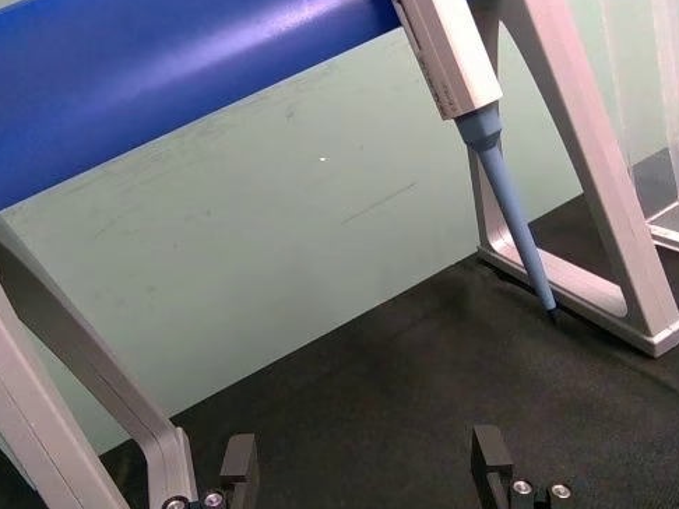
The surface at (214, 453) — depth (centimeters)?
Somewhere near 36.7 cm.
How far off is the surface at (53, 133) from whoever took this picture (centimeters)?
Estimated at 22.2 cm.
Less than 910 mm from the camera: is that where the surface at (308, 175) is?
Yes.
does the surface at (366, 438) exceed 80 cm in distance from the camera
No.
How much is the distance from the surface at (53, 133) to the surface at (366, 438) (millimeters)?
229 mm or so.
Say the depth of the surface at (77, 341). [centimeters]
It's roughly 30.8 cm from the lens.
